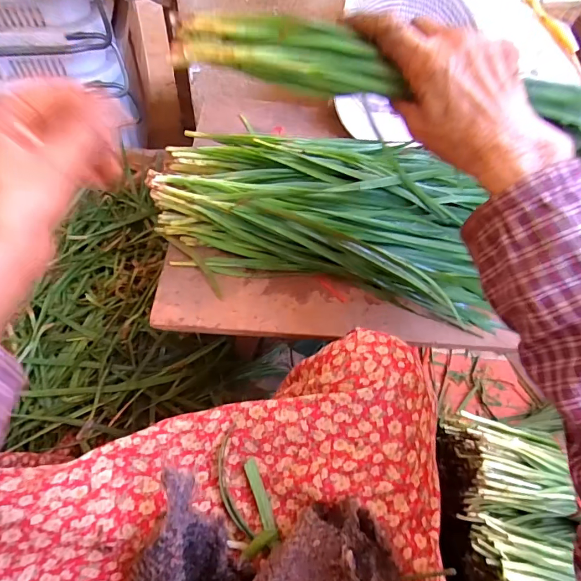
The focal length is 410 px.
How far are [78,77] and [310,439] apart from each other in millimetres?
763

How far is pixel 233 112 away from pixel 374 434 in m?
0.552

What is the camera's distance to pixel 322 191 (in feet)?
1.508

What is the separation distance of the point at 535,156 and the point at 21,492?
416 millimetres

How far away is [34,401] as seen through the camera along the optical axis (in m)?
0.642

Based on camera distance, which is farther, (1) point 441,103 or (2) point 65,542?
(2) point 65,542

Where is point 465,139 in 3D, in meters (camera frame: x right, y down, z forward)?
(0.113, -0.098, 0.265)

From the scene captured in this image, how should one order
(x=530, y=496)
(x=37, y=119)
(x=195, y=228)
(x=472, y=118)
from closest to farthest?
(x=37, y=119)
(x=472, y=118)
(x=195, y=228)
(x=530, y=496)

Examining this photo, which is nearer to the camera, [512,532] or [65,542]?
[65,542]

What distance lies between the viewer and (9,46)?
667 millimetres

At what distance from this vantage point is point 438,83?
10.44 inches

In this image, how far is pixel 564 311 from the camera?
0.242 m

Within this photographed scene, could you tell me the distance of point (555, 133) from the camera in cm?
25.6

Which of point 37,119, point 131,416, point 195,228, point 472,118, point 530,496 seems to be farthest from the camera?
point 131,416

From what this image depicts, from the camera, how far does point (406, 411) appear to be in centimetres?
33.2

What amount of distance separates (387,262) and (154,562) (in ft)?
1.125

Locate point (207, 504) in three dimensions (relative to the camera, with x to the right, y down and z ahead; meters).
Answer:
(-0.069, 0.178, 0.340)

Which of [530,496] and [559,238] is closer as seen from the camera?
[559,238]

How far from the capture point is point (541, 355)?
27.5 cm

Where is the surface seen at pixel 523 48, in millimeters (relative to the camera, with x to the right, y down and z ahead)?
(580, -604, 1020)

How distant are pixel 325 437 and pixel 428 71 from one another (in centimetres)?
27.8

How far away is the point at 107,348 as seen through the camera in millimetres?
687

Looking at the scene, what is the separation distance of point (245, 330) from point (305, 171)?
198 millimetres
